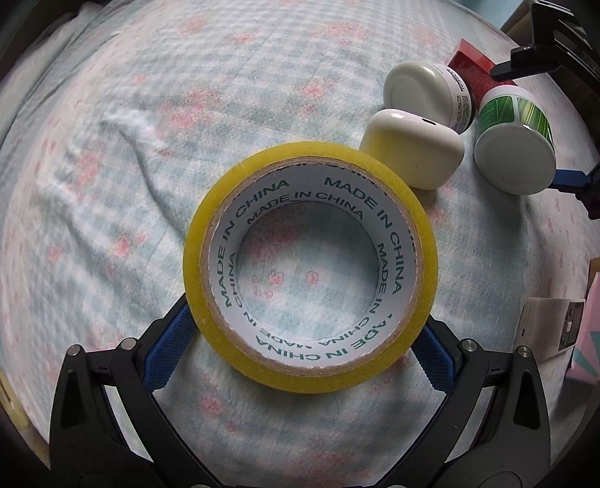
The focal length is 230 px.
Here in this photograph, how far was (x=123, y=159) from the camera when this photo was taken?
127mm

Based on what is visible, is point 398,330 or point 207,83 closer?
point 398,330

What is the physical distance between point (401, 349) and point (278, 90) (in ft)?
0.534

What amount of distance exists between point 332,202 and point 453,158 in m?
0.071

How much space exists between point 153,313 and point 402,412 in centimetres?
15.5

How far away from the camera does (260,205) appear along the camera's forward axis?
0.103 meters

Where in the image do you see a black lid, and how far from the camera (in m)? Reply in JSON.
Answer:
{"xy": [469, 103], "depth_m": 0.098}

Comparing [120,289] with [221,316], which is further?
[120,289]

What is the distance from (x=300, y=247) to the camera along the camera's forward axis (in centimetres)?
11.7

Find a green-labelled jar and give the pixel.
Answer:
(514, 146)

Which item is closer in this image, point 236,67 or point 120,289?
point 120,289

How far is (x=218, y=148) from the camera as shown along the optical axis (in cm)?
12.8

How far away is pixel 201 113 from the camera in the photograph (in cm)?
13.3

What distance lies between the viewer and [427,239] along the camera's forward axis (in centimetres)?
8.1

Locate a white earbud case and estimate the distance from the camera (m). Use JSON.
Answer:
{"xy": [413, 148], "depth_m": 0.100}

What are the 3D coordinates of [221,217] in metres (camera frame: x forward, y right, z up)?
(0.081, -0.029, 0.004)

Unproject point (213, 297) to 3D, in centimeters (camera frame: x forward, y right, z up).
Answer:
(7.4, -3.1, -2.4)

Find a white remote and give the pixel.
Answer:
[551,327]

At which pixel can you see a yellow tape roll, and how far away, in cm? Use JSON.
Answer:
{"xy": [310, 270], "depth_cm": 11.4}

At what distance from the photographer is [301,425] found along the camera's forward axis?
0.302 feet

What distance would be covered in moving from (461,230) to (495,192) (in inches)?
2.18

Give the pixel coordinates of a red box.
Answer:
(471, 62)

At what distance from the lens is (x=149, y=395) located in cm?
4.3
